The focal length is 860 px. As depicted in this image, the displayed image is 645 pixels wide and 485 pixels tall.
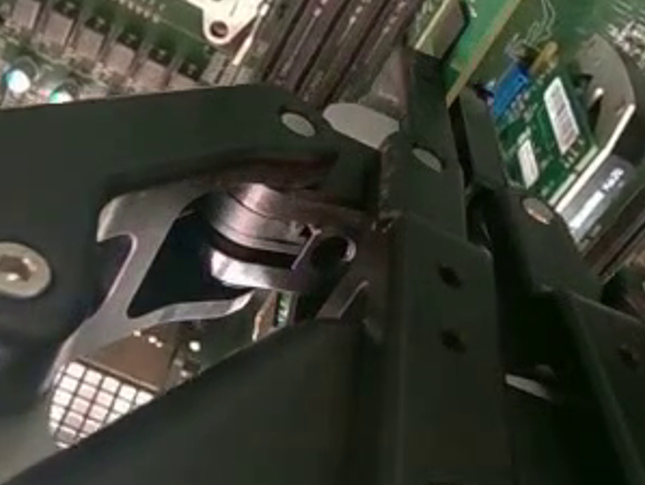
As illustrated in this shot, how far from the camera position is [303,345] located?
0.088 metres

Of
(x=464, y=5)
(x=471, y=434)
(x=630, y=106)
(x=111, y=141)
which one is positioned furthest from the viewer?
(x=630, y=106)

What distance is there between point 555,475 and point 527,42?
0.189 m

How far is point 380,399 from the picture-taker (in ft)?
0.253

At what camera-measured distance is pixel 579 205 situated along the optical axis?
20.2cm

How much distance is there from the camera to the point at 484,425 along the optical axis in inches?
3.07

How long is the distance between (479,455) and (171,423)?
0.086ft

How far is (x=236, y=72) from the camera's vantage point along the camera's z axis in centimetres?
26.8

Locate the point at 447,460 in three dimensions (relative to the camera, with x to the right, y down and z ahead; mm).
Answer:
(10, 18, 73)

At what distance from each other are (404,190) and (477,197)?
0.023 m

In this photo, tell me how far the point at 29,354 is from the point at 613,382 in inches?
2.26

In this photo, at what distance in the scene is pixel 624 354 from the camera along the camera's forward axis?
9.7cm

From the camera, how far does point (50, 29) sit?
0.259m

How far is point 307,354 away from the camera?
8.7 centimetres

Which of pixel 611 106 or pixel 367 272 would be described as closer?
pixel 367 272

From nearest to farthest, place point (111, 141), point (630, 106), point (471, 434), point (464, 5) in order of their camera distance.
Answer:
point (471, 434), point (111, 141), point (464, 5), point (630, 106)

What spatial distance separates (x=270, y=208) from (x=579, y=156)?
0.353 ft

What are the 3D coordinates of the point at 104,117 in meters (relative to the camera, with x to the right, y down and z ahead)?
(-0.025, -0.015, 0.100)

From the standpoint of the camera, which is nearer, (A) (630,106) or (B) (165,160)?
(B) (165,160)

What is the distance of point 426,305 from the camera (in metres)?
0.089

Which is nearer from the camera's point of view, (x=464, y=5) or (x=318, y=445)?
(x=318, y=445)

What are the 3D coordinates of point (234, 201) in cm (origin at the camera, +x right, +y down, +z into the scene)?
(-1.2, -0.6, 11.4)

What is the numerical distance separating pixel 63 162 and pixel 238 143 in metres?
0.024
